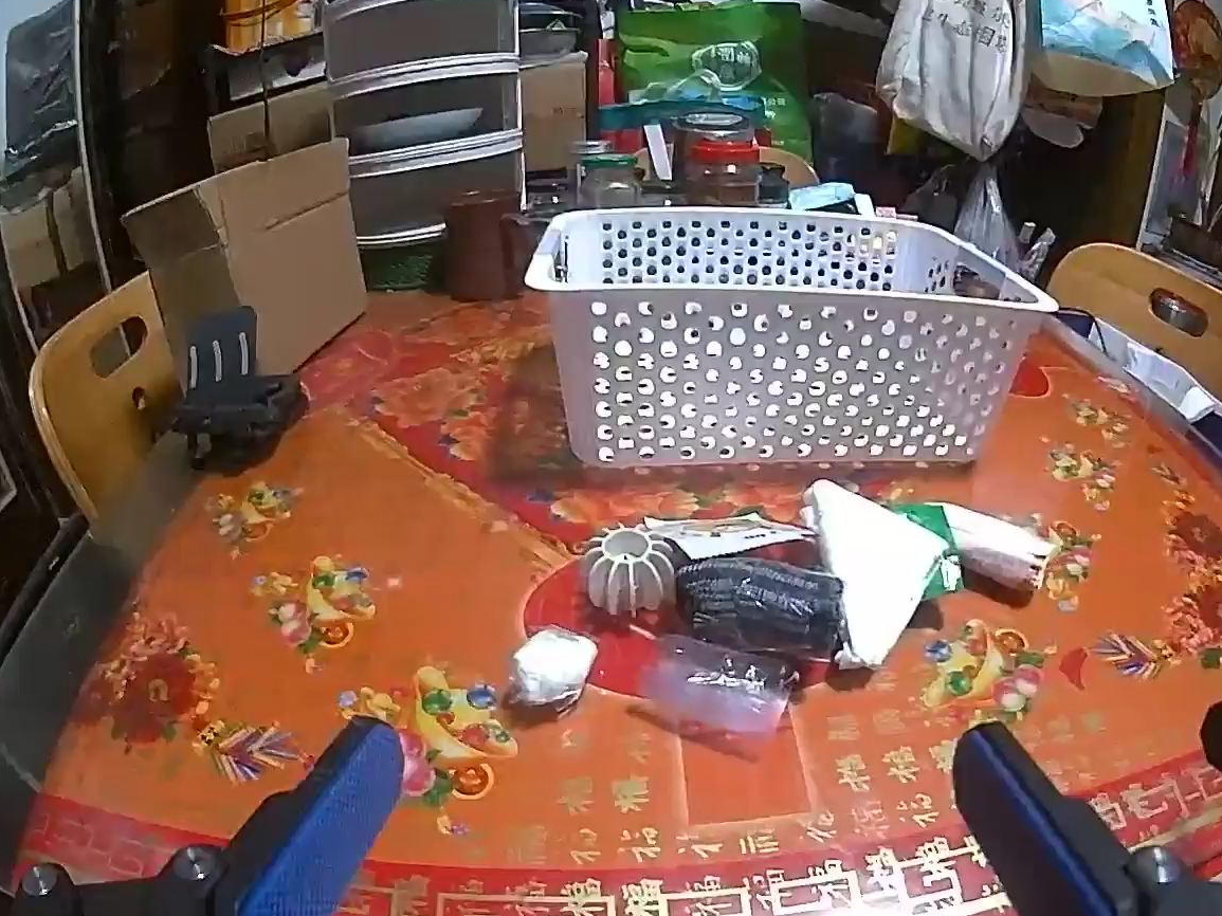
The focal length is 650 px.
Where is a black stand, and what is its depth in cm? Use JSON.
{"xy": [236, 394], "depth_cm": 38.5}
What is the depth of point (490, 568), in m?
0.326
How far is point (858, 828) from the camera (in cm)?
22.0
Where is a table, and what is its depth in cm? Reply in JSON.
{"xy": [1170, 669], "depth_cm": 26.9}
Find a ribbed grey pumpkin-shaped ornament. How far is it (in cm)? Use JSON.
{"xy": [626, 578], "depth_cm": 28.0}
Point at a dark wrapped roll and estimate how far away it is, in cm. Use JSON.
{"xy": [758, 603], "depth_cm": 25.2}
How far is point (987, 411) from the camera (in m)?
0.368
